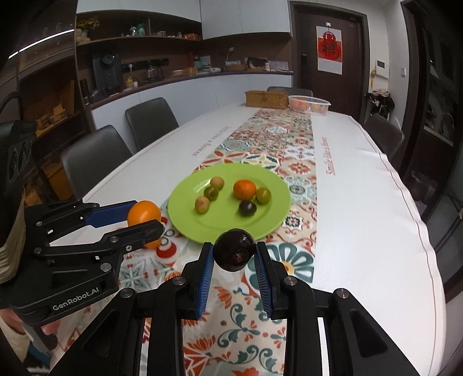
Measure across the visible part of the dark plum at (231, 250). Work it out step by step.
Physical size ~ 2.9 cm
Opposite edges: (220, 267), (246, 231)
Apparent size = sqrt((246 - 220)**2 + (267 - 231)**2) = 44 px
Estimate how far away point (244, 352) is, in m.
0.141
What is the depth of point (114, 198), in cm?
37.2
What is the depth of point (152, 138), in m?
1.042
